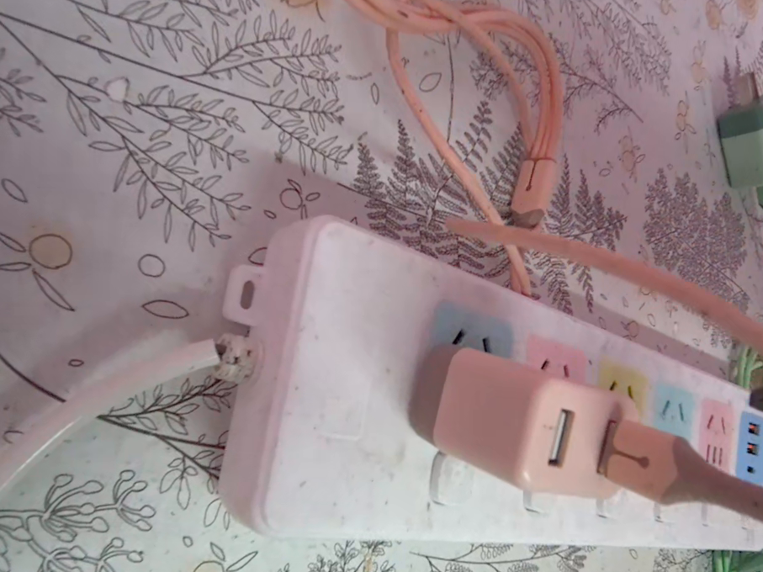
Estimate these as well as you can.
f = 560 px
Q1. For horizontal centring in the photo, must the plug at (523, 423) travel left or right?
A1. left

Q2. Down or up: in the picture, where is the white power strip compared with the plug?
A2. up

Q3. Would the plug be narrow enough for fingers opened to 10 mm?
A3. no

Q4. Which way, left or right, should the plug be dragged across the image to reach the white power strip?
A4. left

